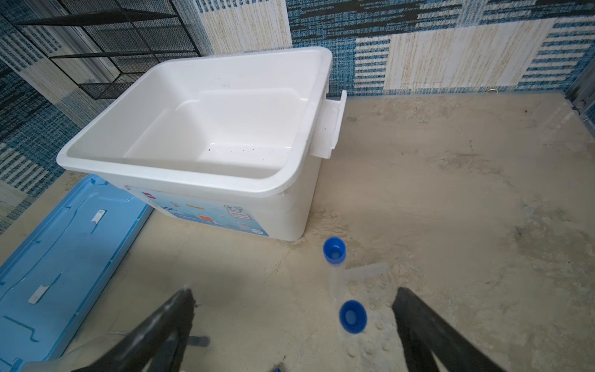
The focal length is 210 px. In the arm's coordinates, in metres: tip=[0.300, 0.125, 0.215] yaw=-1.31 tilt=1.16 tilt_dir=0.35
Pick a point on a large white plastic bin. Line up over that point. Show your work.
Large white plastic bin: at (213, 138)
Where the gripper would land: (325, 342)
Offset right in the picture ≈ -0.214 m
Offset up in the picture ≈ 0.356 m
Picture right, in the arm's axes = (cos(yaw), sin(yaw)) = (cos(-1.31), sin(-1.31)) = (0.258, -0.966)
Picture up, in the arm's axes = (-sin(yaw), cos(yaw)) = (0.966, 0.258)
Move = offset right × picture right + offset up × picture up = -0.214 × (0.258, -0.966) + 0.356 × (0.966, 0.258) = (0.289, 0.299) m
New position = tip + move = (0.300, 0.125) + (0.289, 0.299) = (0.589, 0.424) m
Distance to move = √(0.289² + 0.299²) = 0.416 m
Lined up to begin with (within 0.02 m)? 0.416 ≥ 0.02, so no
